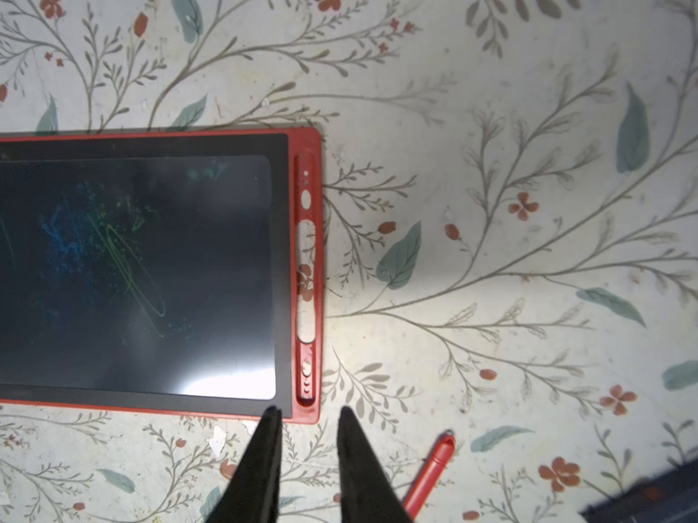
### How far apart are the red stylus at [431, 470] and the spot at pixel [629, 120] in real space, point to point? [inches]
7.2 in

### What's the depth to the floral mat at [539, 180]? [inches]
5.8 in

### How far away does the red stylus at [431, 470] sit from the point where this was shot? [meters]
0.167 m

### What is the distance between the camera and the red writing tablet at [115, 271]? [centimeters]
14.6 cm

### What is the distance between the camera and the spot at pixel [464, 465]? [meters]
0.169 m

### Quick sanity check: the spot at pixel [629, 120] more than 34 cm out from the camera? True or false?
false

